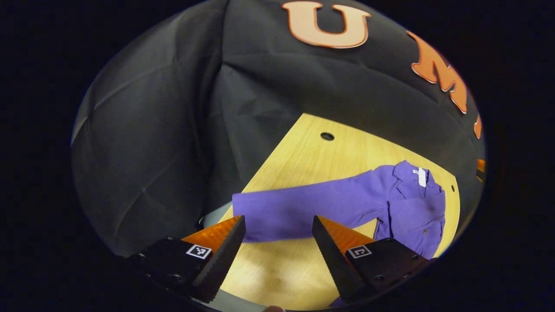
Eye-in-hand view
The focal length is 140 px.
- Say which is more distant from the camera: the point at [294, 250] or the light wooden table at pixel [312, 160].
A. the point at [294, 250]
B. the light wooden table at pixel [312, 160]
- B
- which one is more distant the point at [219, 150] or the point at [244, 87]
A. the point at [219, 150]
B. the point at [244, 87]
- A
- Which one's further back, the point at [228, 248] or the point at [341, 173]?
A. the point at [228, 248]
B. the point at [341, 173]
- B
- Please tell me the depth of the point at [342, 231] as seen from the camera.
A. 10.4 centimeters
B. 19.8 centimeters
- A
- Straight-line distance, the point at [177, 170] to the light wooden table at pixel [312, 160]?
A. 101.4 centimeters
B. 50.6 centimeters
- B
